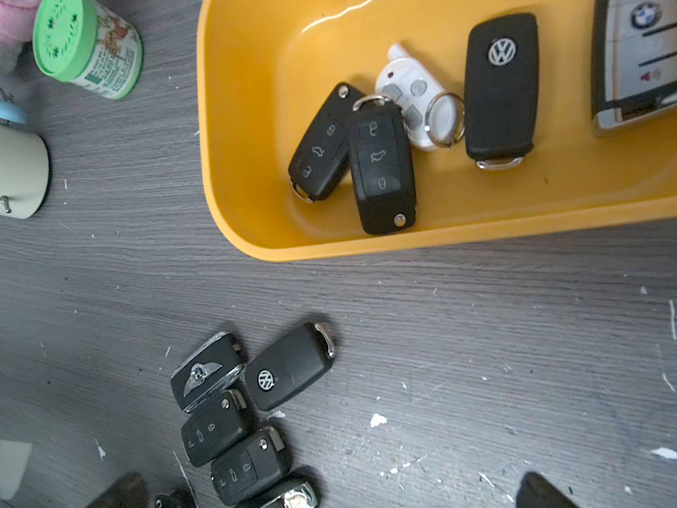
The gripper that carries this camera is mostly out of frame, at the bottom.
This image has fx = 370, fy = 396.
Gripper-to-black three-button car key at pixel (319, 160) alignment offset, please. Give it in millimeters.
16 to the left; 45 up

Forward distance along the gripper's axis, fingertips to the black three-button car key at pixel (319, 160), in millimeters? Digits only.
167

